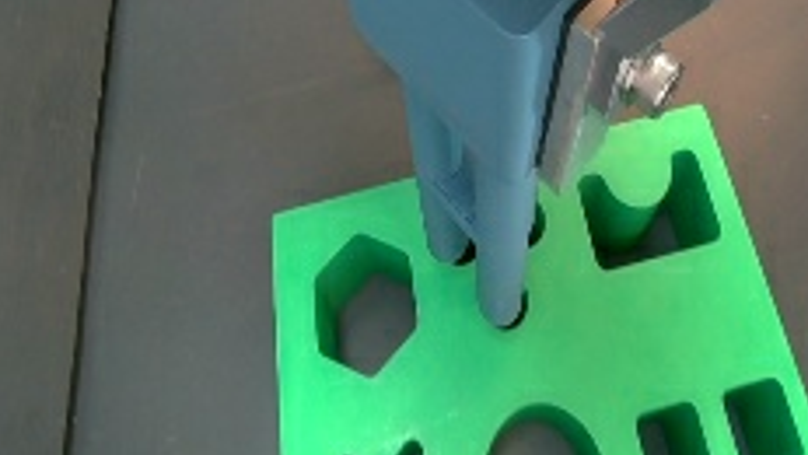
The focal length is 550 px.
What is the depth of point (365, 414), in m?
0.246
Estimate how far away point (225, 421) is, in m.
0.298
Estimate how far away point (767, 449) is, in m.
0.255
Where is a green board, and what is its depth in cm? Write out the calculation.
Position in the image: (652, 337)
Edge pixels: (282, 378), (792, 357)
Apparent size = √((792 - 282)² + (378 - 357)²) = 510 px
True size ≈ 23.0 cm
Distance from the camera = focal length · true size / apparent size = 550 · 23.0 / 510 = 24.8 cm
